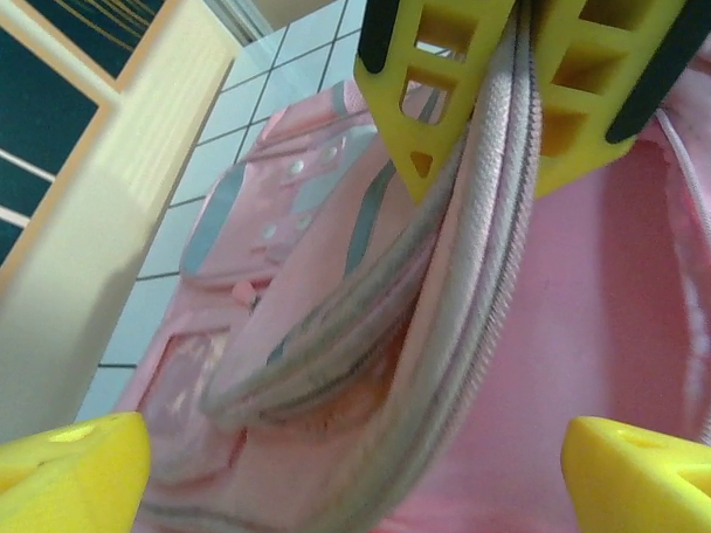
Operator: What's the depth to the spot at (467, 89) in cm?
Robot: 9.1 cm
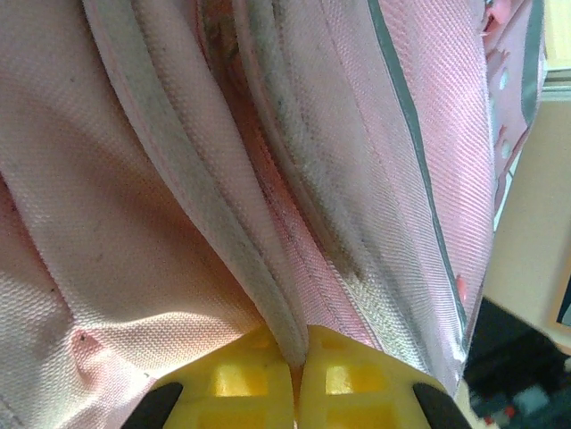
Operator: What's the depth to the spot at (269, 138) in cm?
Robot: 8.3 cm
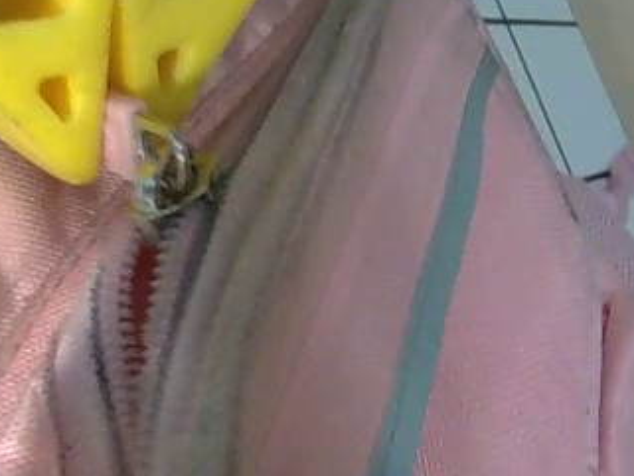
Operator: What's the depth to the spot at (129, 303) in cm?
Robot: 8.9 cm
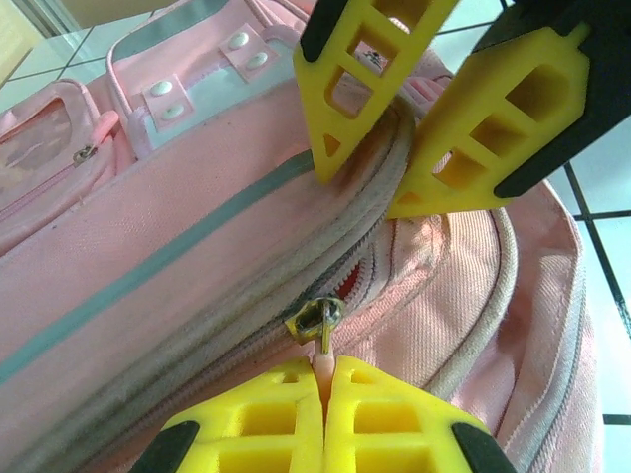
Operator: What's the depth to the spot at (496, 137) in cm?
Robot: 9.6 cm
